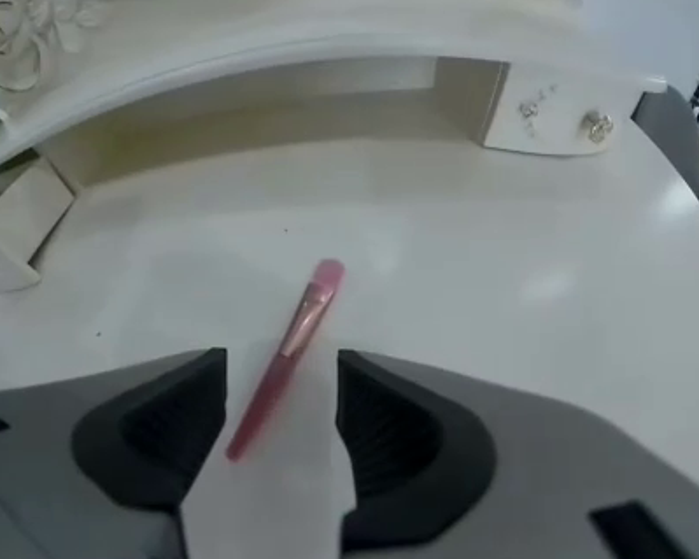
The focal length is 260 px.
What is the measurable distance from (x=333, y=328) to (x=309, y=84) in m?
0.240

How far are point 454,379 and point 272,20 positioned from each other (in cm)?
27.3

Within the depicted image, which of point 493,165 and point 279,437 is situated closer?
point 279,437

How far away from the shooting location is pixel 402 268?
0.505ft

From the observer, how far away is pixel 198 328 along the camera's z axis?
5.10 inches

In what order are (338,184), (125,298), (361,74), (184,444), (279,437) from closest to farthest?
(184,444), (279,437), (125,298), (338,184), (361,74)

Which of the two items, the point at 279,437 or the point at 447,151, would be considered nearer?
the point at 279,437

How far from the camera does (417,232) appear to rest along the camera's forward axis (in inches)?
6.51

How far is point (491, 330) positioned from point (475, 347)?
0.014 metres

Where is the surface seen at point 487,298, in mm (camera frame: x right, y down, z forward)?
(76, 12, 147)

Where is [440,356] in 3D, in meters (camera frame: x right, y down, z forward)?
(0.044, 0.037, 0.132)

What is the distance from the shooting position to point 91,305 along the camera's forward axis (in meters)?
0.127

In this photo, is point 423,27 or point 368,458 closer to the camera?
point 368,458

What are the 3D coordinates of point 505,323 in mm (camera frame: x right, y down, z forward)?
(83, 25, 141)

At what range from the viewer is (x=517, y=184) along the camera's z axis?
18.8 cm

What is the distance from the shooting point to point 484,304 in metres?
0.146

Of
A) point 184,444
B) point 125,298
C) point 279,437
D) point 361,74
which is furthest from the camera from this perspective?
point 361,74

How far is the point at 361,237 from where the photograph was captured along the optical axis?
0.162 m

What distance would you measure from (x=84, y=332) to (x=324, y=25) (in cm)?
26.0

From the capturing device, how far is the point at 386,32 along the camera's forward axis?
0.373ft

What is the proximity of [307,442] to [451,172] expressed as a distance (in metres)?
0.192

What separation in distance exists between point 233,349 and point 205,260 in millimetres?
61

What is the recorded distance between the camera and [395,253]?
158mm
